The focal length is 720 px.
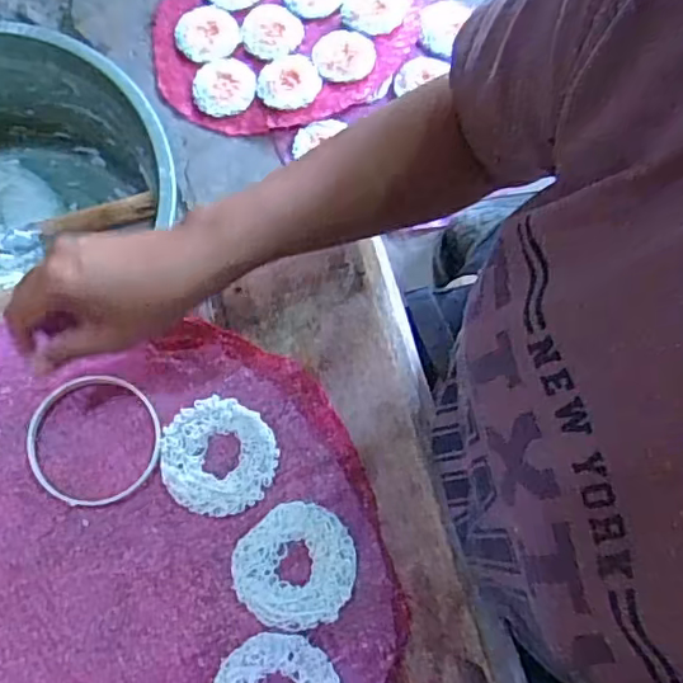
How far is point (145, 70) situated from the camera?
3.192 feet

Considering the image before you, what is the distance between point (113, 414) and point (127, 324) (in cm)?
10.1

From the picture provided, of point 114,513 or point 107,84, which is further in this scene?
point 107,84

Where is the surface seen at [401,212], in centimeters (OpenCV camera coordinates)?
(4.0, -8.6, 48.5)

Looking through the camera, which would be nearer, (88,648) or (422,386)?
(88,648)

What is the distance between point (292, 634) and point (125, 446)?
0.171 m

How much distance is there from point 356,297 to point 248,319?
82 mm

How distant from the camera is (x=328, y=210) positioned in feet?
1.512

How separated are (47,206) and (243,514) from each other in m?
0.564

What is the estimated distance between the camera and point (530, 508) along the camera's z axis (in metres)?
0.343

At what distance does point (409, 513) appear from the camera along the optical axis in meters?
0.491

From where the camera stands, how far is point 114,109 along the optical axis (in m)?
0.791

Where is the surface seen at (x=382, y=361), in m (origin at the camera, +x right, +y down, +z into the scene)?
(0.030, 0.015, 0.524)

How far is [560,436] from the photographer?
327 mm

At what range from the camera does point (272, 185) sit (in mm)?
451

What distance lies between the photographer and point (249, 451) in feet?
1.607

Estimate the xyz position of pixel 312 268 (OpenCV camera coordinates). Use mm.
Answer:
(-22, -55, 540)

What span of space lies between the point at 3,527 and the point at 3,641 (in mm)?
73

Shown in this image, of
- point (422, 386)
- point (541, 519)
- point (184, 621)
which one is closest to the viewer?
point (541, 519)

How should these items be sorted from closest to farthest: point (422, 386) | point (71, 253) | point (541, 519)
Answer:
point (541, 519), point (71, 253), point (422, 386)

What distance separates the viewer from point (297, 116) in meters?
0.929

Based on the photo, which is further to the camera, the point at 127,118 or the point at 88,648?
the point at 127,118

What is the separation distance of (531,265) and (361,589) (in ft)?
0.832
